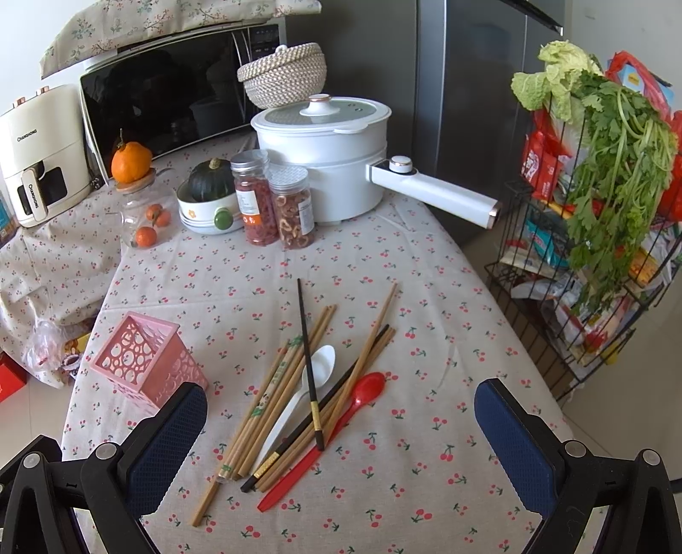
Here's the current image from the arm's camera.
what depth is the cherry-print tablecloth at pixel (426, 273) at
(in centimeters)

about 45.2 centimeters

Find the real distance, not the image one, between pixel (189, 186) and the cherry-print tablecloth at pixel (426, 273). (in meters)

about 0.443 meters

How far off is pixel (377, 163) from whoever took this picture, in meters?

about 0.480 meters

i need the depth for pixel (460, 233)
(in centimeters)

about 92.8 centimeters

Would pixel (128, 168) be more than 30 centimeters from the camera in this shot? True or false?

true

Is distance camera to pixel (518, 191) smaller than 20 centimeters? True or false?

false

